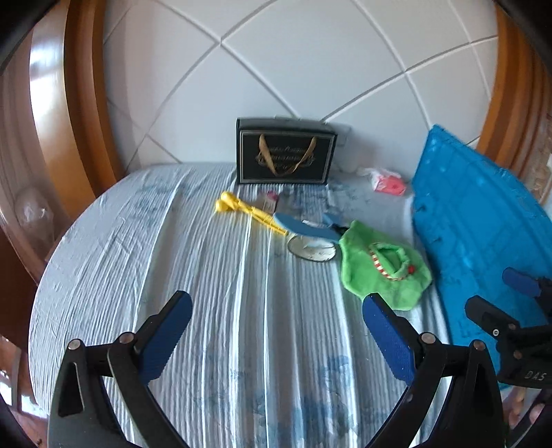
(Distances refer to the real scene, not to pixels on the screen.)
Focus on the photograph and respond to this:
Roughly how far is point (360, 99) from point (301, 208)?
15.89 inches

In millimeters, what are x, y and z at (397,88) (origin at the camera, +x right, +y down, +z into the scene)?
(388, -460, 481)

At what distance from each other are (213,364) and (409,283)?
35.6 centimetres

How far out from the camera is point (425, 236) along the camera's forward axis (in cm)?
43.3

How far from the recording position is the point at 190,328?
296 mm

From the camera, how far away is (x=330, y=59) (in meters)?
0.446

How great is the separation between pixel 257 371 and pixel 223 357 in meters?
0.054

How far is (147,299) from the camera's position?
1.049 feet

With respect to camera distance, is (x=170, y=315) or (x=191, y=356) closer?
(x=170, y=315)

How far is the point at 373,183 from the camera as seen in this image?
648mm

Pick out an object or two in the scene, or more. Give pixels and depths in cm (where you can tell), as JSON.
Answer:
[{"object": "blue-white sheet", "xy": [207, 276], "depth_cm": 37.1}, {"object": "yellow plastic toy", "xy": [242, 209], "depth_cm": 48.6}, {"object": "green plush hat", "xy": [383, 266], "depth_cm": 33.4}, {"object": "blue fabric bin", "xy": [476, 242]}, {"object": "round silver lid", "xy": [311, 250], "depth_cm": 43.2}]

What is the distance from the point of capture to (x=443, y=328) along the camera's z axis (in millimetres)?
298

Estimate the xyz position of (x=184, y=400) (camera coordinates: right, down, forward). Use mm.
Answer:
(-131, 240, 211)

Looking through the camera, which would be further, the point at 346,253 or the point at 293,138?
the point at 293,138

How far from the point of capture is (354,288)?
1.084ft

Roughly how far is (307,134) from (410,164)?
0.465 meters

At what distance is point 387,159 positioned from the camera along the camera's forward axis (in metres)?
0.662

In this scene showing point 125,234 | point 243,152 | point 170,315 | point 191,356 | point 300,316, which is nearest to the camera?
point 170,315
